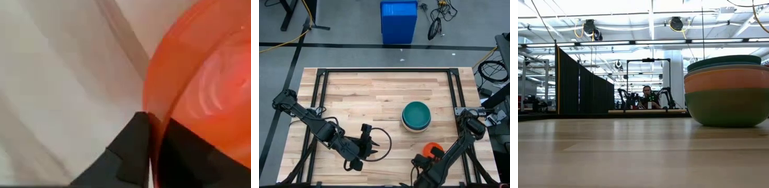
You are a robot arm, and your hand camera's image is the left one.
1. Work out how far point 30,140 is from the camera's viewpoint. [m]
Estimated at 0.172 meters.
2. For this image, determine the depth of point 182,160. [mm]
It's 71 millimeters away.
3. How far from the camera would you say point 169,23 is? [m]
Depth: 0.168 meters.
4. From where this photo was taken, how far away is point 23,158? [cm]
Somewhere near 17.5 centimeters.
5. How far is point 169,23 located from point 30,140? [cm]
They're about 10.6 centimeters apart.
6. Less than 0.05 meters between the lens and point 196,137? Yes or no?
no
